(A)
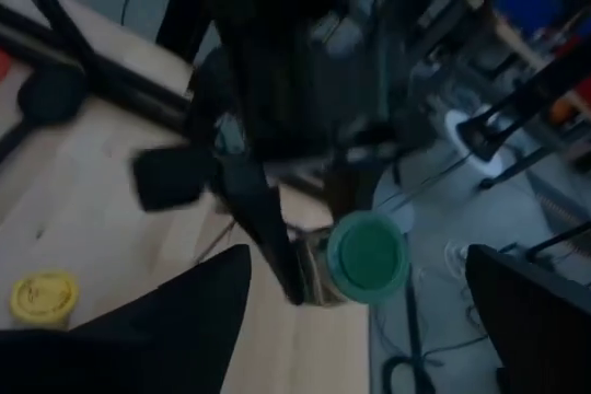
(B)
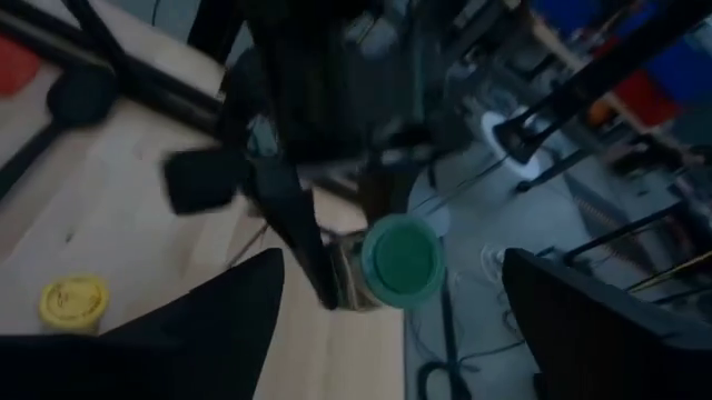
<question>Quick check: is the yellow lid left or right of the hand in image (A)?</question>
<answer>Left</answer>
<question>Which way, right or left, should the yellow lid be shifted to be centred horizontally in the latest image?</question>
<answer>Right</answer>
